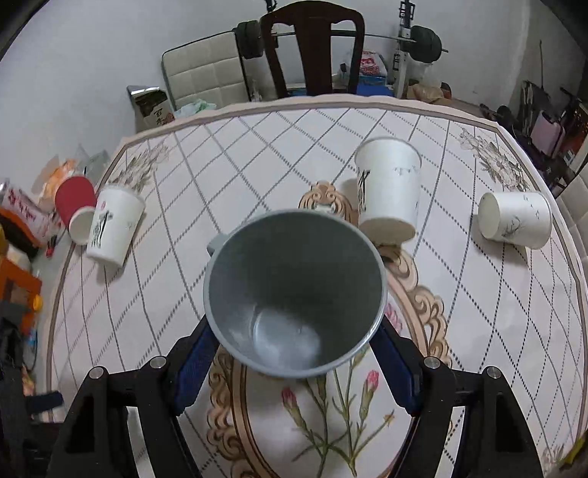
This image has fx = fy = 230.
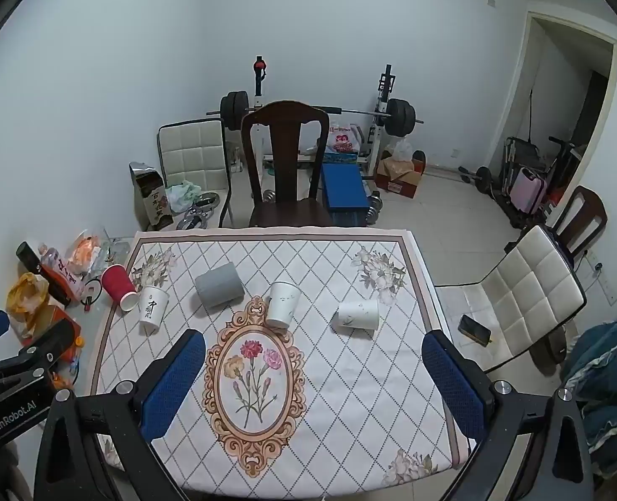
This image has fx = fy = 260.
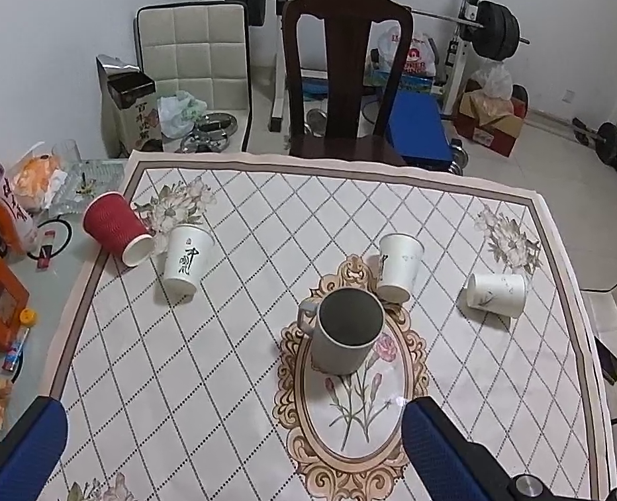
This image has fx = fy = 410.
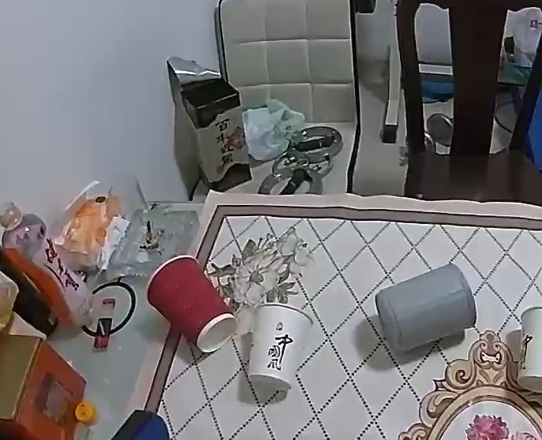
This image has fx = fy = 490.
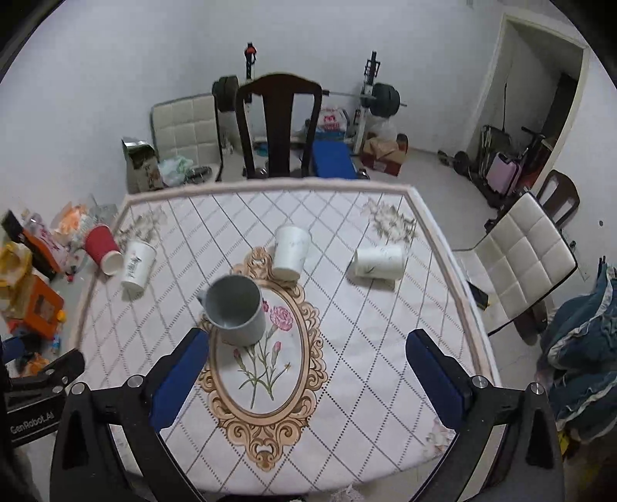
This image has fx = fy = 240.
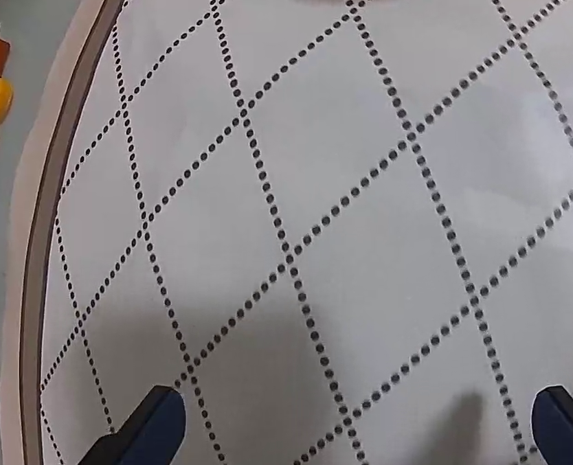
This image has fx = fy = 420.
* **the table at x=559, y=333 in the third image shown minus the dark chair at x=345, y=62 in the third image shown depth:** -61.7cm
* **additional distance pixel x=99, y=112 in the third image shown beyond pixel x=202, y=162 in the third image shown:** 29.2cm
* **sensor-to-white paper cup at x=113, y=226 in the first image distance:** 21.0cm
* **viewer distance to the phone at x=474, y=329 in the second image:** 85.2cm
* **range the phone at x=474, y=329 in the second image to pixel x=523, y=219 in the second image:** 201.2cm
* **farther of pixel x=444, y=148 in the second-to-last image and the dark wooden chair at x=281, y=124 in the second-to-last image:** Pixel x=444, y=148 in the second-to-last image
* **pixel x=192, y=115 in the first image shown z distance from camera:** 40.0cm
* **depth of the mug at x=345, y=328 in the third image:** 49.9cm
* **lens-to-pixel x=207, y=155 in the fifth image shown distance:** 116.4cm
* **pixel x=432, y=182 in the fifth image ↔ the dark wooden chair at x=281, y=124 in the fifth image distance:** 174.5cm
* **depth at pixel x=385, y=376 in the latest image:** 13.9cm
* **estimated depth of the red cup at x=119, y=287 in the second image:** 52.4cm
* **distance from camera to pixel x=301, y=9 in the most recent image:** 16.5cm
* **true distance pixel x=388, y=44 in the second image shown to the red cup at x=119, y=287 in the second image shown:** 233.9cm
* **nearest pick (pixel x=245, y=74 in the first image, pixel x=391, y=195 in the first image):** Pixel x=391, y=195 in the first image
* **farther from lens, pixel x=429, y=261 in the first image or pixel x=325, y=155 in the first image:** Pixel x=325, y=155 in the first image
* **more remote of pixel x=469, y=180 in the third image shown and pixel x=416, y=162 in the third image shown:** Pixel x=416, y=162 in the third image shown
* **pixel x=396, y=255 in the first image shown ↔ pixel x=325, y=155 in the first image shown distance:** 15.9cm
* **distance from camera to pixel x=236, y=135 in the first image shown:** 33.8cm
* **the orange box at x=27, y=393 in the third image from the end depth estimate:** 49.7cm
